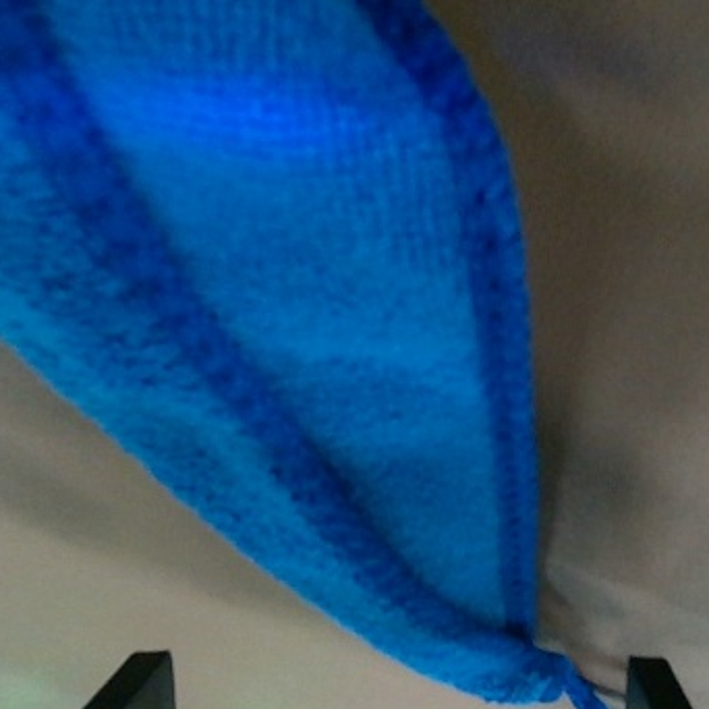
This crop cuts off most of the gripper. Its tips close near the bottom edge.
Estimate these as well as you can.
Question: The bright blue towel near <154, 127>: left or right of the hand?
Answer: Left

